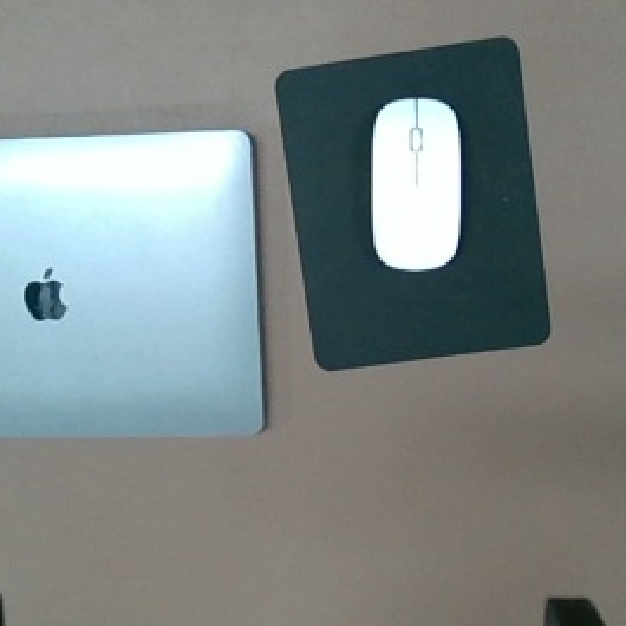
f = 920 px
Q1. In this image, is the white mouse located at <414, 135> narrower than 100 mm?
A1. yes

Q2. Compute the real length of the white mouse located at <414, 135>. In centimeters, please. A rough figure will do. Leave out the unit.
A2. 11

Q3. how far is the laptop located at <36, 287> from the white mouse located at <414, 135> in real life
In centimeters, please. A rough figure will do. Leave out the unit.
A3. 28

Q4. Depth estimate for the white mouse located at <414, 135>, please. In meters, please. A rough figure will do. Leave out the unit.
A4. 0.60

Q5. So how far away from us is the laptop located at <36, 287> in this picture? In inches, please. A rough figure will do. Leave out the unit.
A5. 25

